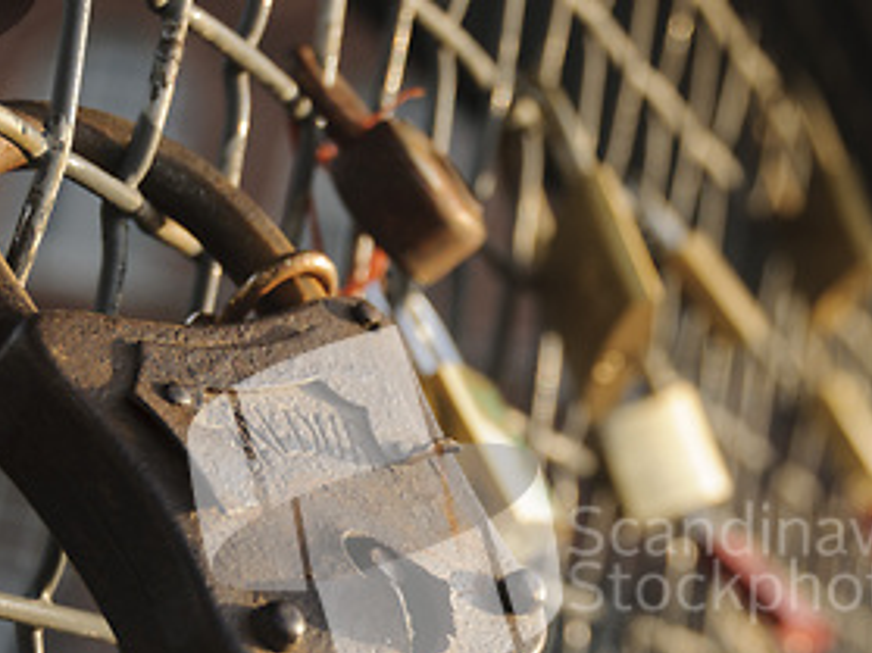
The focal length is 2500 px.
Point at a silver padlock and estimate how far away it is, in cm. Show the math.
Location: (664, 454)
Opposite edges: (645, 398), (686, 513)
Apparent span = sqrt((686 - 645)^2 + (513 - 398)^2) = 122 px
Physical span: about 2.7 cm
Depth = focal length * physical span / apparent span = 2500 * 2.7 / 122 = 55.3 cm
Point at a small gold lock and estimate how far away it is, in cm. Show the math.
Location: (595, 270)
Opposite edges: (557, 92), (614, 404)
Apparent span = sqrt((614 - 557)^2 + (404 - 92)^2) = 317 px
Physical span: about 6.5 cm
Depth = focal length * physical span / apparent span = 2500 * 6.5 / 317 = 51.3 cm
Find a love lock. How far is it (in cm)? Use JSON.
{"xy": [242, 485], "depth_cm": 33.2}
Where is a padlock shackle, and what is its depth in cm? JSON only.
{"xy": [104, 148], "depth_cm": 37.3}
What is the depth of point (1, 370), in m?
0.333
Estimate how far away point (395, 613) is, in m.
0.337
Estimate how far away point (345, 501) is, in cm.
34.0
